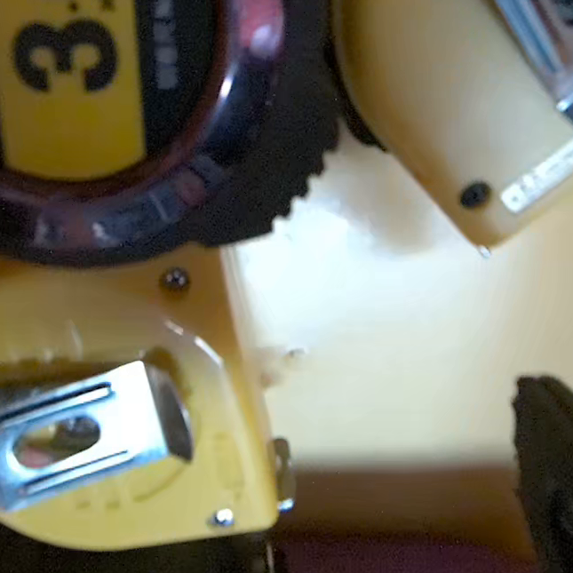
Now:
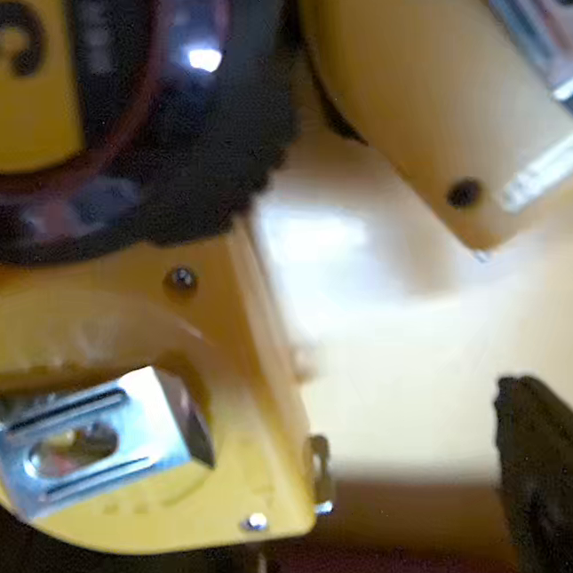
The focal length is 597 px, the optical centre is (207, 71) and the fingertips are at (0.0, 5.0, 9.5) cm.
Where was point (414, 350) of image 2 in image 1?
[403, 340]
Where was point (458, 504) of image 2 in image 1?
[441, 488]
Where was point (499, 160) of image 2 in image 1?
[507, 164]
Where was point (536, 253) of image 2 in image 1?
[525, 247]
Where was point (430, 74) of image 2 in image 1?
[448, 86]
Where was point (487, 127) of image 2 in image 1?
[497, 134]
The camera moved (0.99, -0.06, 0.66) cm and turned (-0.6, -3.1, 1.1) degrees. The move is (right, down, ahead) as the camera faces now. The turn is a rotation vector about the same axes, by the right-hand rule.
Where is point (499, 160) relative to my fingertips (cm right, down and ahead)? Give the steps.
Match in image 1: (507, 164)
Lens distortion: small
With the camera's turn undone = (507, 164) rotated by (0.6, 3.1, -1.1) degrees = (550, 154)
Disparity in x = 550 - 499 = 51 px
Pixels from centre = 550 - 207 = 343 px
Depth = (focal length * move right - pixels from centre * move ahead) / disparity = (597 * 0.99 - 343 * 0.66) / 51 = (591.03 - 226.38) / 51 = 364.65 / 51 = 7.1 cm
Right of the camera = (x - centre x) * depth / focal length = (499 - 207) * 7.1 / 597 = 3.5 cm
Down from the camera = (y - centre y) * depth / focal length = (160 - 71) * 7.1 / 597 = 1.1 cm
Offset = (right, down, depth) - fingertips = (3.5, 1.1, 7.1) - (0.0, 5.0, 9.5) = (3.5, -3.9, -2.4) cm
Between the fingers? no
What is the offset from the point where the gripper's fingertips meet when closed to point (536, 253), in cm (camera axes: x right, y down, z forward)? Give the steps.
Match in image 1: (525, 247)
Lens distortion: small
With the camera's turn undone = (525, 247) rotated by (0.6, 3.1, -1.1) degrees = (570, 239)
Disparity in x = 570 - 536 = 34 px
Pixels from centre = 570 - 207 = 363 px
Depth = (focal length * move right - pixels from centre * move ahead) / disparity = (597 * 0.99 - 363 * 0.66) / 34 = (591.03 - 239.58) / 34 = 351.45 / 34 = 10.3 cm
Right of the camera ~ 5.7 cm
Down from the camera ~ 2.9 cm
Offset = (right, down, depth) - fingertips = (5.7, 2.9, 10.3) - (0.0, 5.0, 9.5) = (5.7, -2.1, 0.8) cm
Between the fingers? no
